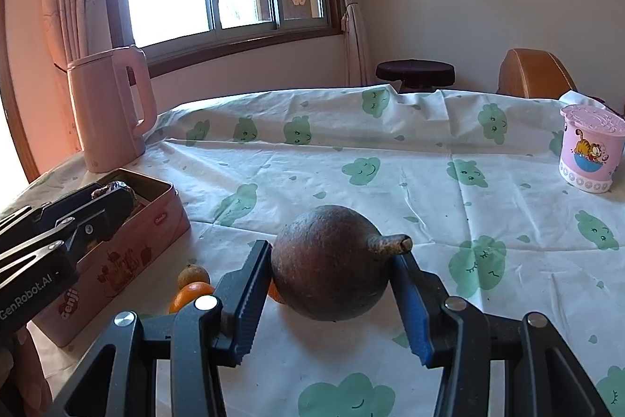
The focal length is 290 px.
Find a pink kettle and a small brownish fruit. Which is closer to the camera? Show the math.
Pink kettle: pixel (109, 129), depth ≈ 40.5 cm
Small brownish fruit: pixel (331, 259), depth ≈ 9.5 cm
Depths: 9.5 < 40.5
Closer: small brownish fruit
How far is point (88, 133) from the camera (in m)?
0.390
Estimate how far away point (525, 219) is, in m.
0.225
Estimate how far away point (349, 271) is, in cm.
9.4
